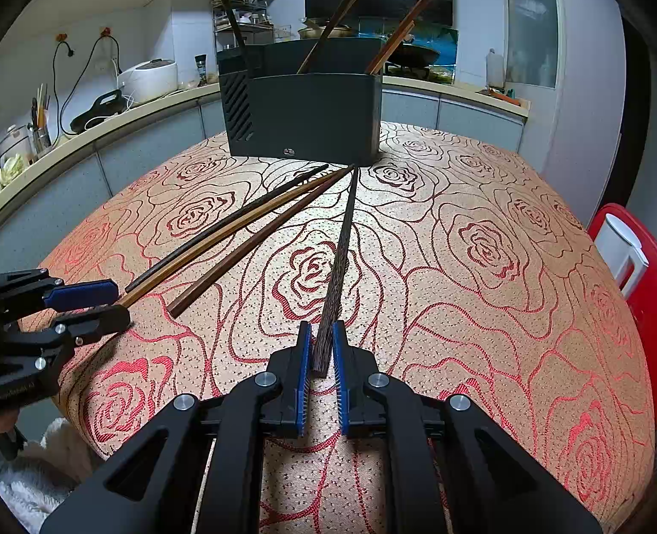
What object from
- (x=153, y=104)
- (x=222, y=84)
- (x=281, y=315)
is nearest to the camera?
(x=281, y=315)

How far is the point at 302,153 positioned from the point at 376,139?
9.6cm

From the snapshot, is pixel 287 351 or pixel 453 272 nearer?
pixel 287 351

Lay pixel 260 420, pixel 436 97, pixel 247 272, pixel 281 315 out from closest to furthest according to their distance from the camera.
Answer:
pixel 260 420, pixel 281 315, pixel 247 272, pixel 436 97

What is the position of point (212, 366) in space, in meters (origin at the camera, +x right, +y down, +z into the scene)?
(-0.058, 0.050, 0.117)

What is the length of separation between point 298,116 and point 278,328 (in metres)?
0.26

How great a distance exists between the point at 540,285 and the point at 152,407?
0.27 m

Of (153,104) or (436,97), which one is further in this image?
(436,97)

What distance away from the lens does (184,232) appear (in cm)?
20.2

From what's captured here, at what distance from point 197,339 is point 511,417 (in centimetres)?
17.1

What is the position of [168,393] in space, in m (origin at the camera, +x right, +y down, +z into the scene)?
(-0.080, 0.063, 0.102)

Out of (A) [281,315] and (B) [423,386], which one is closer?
(B) [423,386]

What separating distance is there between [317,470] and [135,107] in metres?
1.33

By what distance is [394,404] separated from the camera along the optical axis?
6.8 centimetres

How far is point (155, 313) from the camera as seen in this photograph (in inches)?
5.46

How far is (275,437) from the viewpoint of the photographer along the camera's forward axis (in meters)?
0.07

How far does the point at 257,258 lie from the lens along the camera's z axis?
177mm

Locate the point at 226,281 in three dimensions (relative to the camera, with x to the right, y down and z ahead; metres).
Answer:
(-0.065, 0.009, 0.160)

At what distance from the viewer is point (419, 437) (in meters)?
0.05

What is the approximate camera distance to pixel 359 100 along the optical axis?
24.3 cm

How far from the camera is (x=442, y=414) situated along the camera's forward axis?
66mm

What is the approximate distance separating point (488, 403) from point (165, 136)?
0.96m

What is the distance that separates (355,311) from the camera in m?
0.14
